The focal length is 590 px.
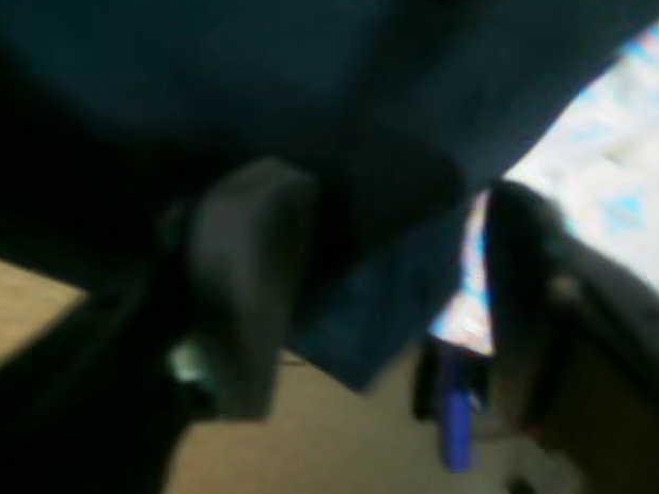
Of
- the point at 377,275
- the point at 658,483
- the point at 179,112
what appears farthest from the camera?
the point at 377,275

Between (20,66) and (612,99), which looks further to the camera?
(612,99)

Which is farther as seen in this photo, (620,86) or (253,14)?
(620,86)

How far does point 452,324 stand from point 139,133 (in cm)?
16.3

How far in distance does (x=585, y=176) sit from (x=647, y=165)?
38 mm

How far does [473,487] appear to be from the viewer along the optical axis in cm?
139.2

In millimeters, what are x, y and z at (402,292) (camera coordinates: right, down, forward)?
(29, 18, 227)

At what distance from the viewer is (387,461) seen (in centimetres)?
128.5

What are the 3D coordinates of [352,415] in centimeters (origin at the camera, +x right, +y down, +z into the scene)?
(5.1, 34.9, 120.5)

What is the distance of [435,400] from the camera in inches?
14.76

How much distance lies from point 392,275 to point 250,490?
110.0cm

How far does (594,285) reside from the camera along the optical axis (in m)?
0.081

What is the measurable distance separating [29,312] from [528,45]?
0.945 metres

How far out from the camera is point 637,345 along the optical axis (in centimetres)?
7.0

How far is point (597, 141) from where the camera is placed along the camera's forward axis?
25.6 centimetres

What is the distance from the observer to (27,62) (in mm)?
180

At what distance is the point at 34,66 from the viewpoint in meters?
0.181
